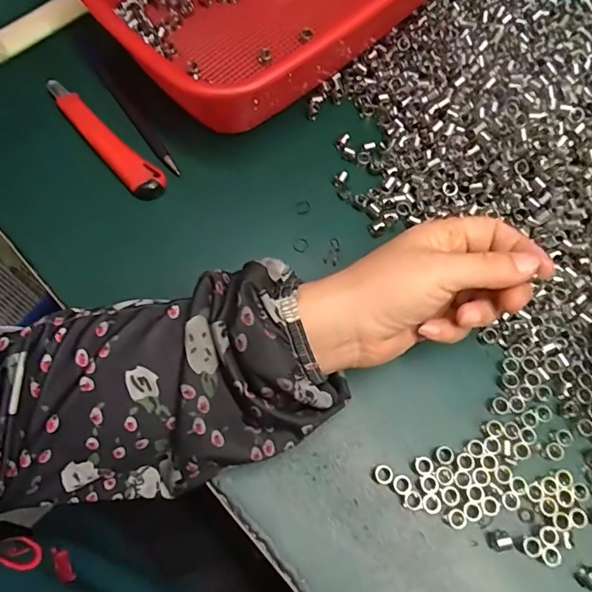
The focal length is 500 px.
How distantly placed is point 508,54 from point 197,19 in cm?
25.4

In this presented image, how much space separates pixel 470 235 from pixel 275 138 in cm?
17.5

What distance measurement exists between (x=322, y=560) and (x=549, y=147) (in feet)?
0.997

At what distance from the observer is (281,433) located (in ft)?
0.885

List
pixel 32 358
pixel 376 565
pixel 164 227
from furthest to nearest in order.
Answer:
pixel 164 227, pixel 376 565, pixel 32 358

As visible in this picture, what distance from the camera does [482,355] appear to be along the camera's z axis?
12.99 inches

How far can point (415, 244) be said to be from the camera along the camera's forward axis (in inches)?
10.05

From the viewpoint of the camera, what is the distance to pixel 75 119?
1.241 ft

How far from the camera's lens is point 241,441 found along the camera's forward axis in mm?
263

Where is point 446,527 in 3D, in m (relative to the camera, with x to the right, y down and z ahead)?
(0.086, 0.133, 0.294)

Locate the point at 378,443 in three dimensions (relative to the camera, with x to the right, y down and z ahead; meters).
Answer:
(0.050, 0.091, 0.310)

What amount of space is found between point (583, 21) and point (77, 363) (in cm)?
48.0

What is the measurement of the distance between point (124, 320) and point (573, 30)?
1.395ft

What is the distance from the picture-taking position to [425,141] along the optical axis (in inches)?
14.46

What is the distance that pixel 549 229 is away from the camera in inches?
13.73

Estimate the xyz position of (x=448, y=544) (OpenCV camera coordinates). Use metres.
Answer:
(0.086, 0.141, 0.290)

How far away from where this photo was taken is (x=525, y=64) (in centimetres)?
36.5

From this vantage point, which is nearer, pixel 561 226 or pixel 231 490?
pixel 231 490

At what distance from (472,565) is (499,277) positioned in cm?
16.6

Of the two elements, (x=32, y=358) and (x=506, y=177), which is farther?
(x=506, y=177)

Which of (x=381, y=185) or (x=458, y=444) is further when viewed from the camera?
(x=381, y=185)

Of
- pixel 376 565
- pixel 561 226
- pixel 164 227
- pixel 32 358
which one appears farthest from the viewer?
pixel 164 227

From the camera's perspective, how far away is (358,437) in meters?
0.310
